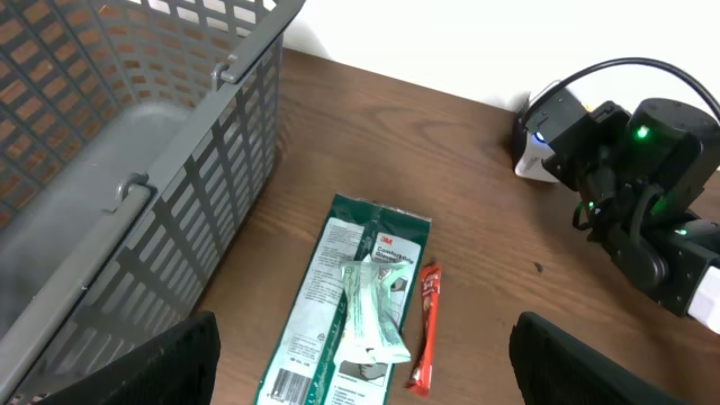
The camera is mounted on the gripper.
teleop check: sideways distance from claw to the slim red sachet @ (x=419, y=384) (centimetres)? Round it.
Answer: 6 cm to the right, roughly.
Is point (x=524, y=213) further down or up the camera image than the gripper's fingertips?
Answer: In the camera image, point (x=524, y=213) appears further up.
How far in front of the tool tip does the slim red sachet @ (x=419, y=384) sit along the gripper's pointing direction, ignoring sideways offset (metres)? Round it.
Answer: Still 0.20 m.
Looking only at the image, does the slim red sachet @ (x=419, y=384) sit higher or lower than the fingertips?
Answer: The slim red sachet @ (x=419, y=384) is lower in the image.
